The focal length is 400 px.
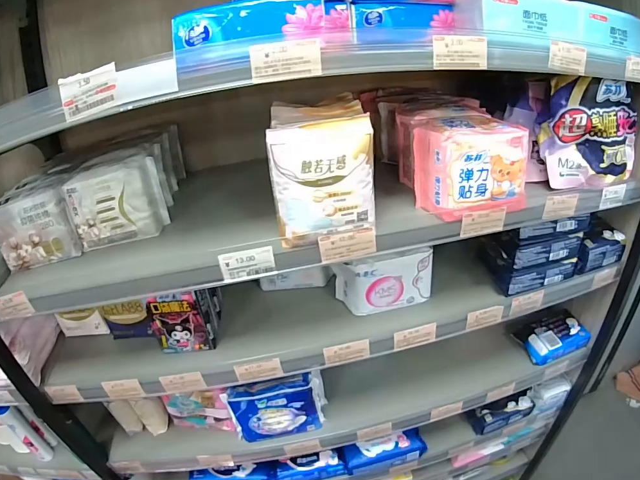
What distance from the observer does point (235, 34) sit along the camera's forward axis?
29.9cm

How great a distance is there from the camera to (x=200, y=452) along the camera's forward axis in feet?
1.79

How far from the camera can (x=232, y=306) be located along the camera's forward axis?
1.820 feet

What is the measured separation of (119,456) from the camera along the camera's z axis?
0.53m

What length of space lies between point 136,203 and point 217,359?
0.21 meters

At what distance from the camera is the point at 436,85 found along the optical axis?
645mm

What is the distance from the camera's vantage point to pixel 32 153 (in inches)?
21.68

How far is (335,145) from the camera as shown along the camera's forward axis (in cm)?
33.1

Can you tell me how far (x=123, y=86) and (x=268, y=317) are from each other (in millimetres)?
349

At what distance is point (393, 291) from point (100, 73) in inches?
15.98

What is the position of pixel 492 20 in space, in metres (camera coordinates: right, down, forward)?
(0.182, -0.244, 0.356)

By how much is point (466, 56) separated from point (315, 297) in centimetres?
37.0

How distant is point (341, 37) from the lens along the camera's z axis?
423 millimetres

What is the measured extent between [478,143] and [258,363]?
0.34 metres

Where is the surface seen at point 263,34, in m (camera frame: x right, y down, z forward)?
(-0.052, -0.171, 0.298)

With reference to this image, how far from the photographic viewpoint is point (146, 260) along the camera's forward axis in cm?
39.6

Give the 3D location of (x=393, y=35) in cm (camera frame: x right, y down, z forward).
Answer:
(8.4, -24.9, 42.9)

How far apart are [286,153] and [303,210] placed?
56 millimetres
